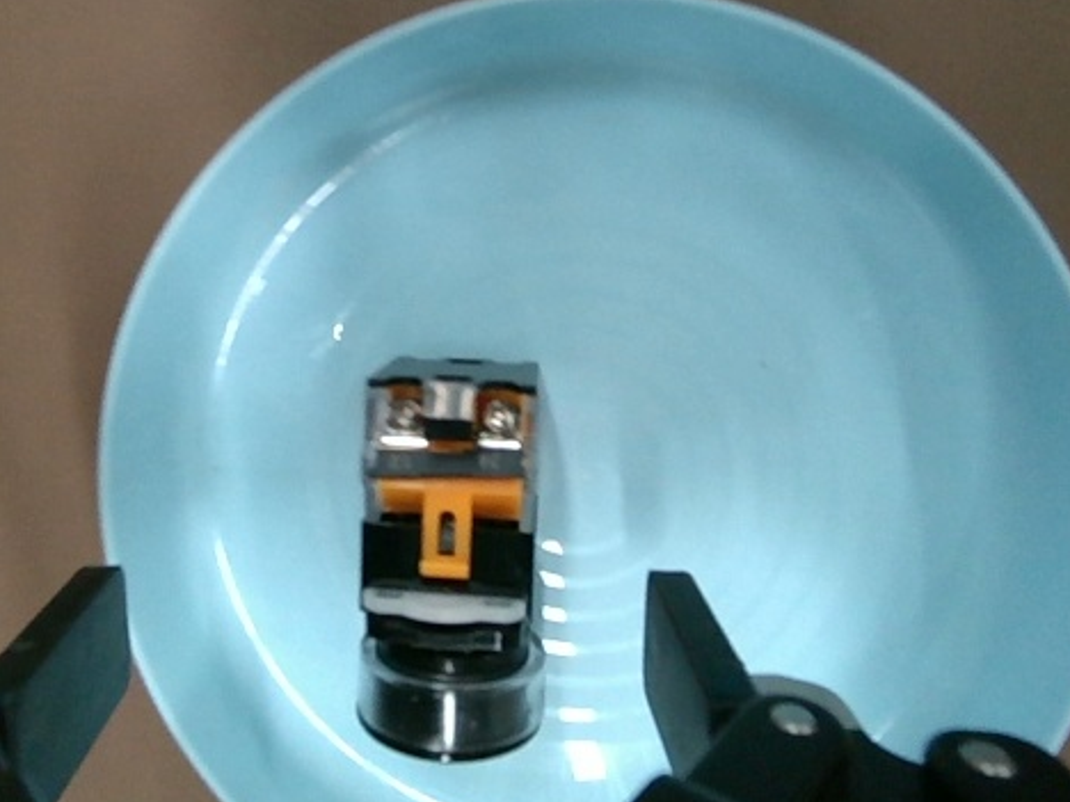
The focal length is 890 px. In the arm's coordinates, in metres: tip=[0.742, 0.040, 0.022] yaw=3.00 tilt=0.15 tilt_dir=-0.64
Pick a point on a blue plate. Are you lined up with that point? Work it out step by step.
Blue plate: at (805, 298)
Going straight down, the gripper lands at: (388, 620)
Offset right in the picture: about 0.080 m
Offset up in the picture: about 0.058 m
Picture right, in the arm's axes = (cos(yaw), sin(yaw)) = (cos(3.00), sin(3.00)) = (-0.990, 0.141)
Picture up, in the arm's axes = (-sin(yaw), cos(yaw)) = (-0.141, -0.990)
Move = offset right * picture right + offset up * picture up = 0.080 * (-0.990, 0.141) + 0.058 * (-0.141, -0.990) = (-0.087, -0.046) m
Target = tip + move = (0.742, 0.040) + (-0.087, -0.046) = (0.655, -0.006) m
Length of the move = sqrt((-0.087)^2 + (-0.046)^2) = 0.098 m
Lined up (within 0.02 m)? 0.098 >= 0.02, so no
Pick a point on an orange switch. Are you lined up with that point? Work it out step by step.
Orange switch: at (449, 554)
Going straight down, the gripper lands at: (388, 620)
Offset right in the picture: about 0.013 m
Offset up in the picture: about 0.015 m
Picture right, in the arm's axes = (cos(yaw), sin(yaw)) = (cos(3.00), sin(3.00)) = (-0.990, 0.141)
Picture up, in the arm's axes = (-sin(yaw), cos(yaw)) = (-0.141, -0.990)
Move = offset right * picture right + offset up * picture up = 0.013 * (-0.990, 0.141) + 0.015 * (-0.141, -0.990) = (-0.015, -0.013) m
Target = tip + move = (0.742, 0.040) + (-0.015, -0.013) = (0.727, 0.027) m
Length of the move = sqrt((-0.015)^2 + (-0.013)^2) = 0.01985 m
Lined up (within 0.02 m)? 0.01985 < 0.02, so yes
